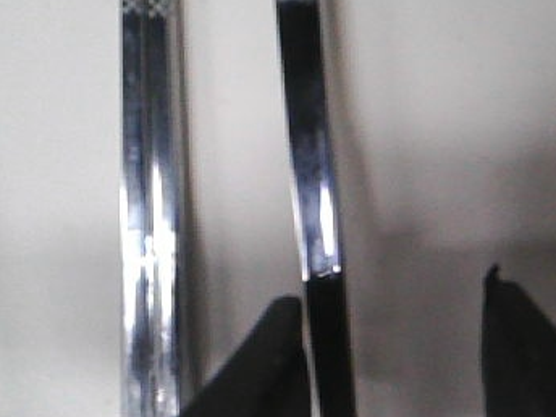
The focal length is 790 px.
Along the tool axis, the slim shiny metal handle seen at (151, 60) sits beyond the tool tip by 3.0 centimetres.
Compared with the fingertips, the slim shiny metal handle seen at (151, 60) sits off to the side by 4.2 centimetres to the left.
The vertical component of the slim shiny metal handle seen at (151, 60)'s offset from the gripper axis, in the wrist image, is 3.5 centimetres up.
